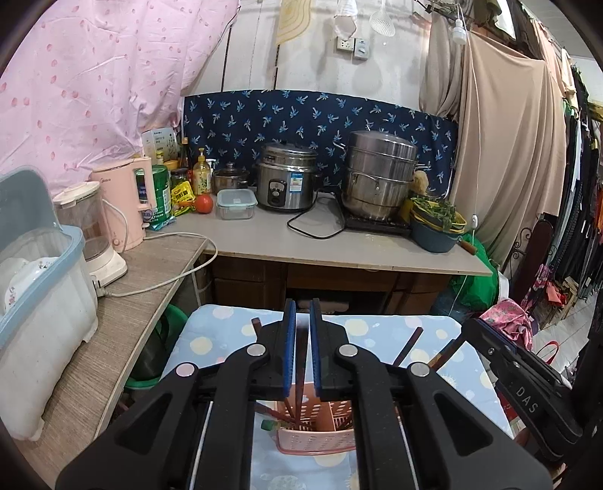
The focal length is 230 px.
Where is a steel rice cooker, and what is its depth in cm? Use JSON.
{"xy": [287, 182], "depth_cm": 85.4}
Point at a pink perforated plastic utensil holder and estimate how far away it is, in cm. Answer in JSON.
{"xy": [314, 443], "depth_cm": 20.2}
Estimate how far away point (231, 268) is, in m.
0.813
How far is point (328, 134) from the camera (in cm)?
102.2
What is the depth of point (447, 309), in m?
0.955
